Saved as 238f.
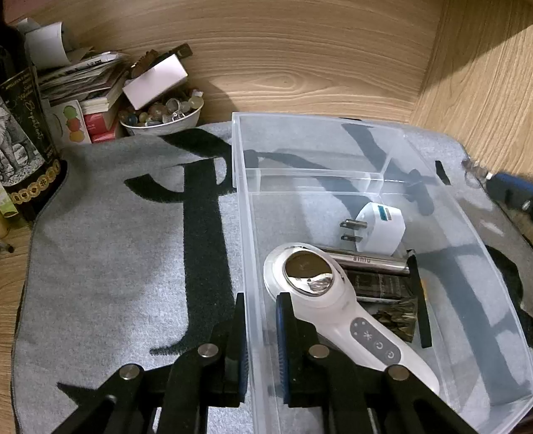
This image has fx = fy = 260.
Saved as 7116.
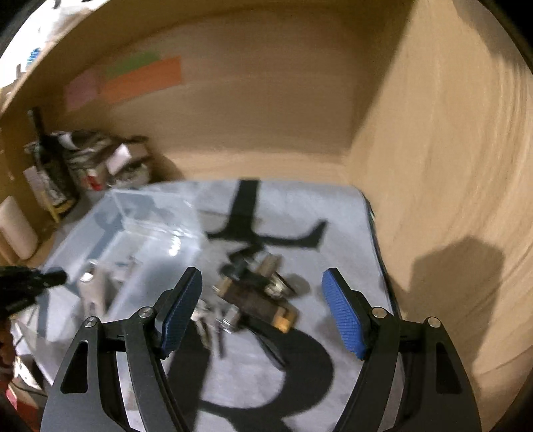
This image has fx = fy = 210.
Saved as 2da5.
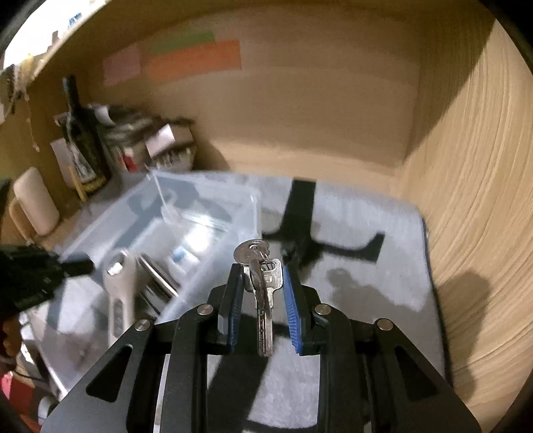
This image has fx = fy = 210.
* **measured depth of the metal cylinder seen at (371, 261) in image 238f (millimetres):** 181
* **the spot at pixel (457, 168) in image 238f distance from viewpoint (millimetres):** 329
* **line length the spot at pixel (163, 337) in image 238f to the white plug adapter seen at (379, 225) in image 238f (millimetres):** 171
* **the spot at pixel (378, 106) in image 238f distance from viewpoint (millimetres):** 425
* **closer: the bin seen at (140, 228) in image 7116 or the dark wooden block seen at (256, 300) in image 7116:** dark wooden block
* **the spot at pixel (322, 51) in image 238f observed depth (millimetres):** 333
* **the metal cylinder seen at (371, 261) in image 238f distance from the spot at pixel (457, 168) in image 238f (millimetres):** 298
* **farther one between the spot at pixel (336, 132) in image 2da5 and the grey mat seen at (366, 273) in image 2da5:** spot at pixel (336, 132) in image 2da5
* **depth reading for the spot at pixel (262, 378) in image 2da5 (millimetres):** 138
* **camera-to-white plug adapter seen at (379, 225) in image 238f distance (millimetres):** 179
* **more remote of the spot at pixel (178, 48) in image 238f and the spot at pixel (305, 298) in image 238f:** spot at pixel (178, 48) in image 238f
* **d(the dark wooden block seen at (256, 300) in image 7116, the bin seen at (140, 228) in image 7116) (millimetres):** 225
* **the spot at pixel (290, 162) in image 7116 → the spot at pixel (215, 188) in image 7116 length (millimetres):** 157
